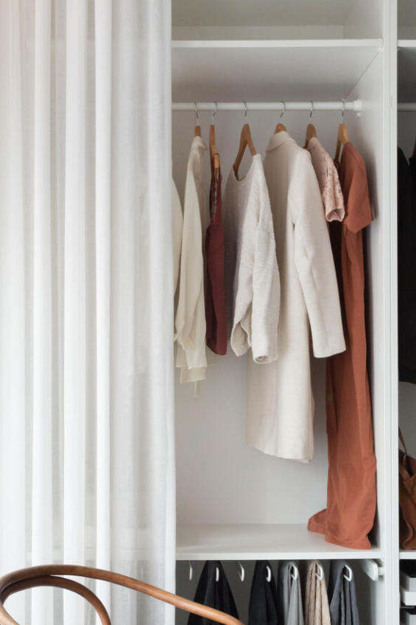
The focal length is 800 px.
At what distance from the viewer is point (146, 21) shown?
6.92 feet

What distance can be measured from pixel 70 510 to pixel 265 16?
68.3 inches

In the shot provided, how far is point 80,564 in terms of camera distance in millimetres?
1963

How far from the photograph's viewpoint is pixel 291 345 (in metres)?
2.36

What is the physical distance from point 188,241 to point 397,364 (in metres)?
0.69

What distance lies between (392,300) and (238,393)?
706mm

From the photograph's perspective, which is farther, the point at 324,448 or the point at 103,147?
the point at 324,448

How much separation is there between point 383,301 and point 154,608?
1.04 metres

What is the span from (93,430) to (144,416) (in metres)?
0.14

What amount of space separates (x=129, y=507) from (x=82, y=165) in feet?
2.87

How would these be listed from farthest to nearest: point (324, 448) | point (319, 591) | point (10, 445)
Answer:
point (324, 448)
point (319, 591)
point (10, 445)

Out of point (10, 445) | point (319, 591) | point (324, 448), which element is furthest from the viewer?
point (324, 448)

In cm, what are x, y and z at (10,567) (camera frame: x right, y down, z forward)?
(-48, 62, 190)

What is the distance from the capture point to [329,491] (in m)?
2.46

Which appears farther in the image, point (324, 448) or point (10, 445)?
point (324, 448)

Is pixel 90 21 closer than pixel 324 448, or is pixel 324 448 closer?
pixel 90 21

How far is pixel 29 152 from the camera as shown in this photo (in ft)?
6.65

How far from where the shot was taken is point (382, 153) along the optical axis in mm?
2296

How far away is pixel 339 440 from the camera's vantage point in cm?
245

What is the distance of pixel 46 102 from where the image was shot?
6.62 feet

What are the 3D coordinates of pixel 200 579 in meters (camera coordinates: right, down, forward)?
(-0.02, 0.78, 2.31)

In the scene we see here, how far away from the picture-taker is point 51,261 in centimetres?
201

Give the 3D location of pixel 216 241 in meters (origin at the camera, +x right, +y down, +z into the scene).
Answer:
(0.02, -0.21, 2.40)
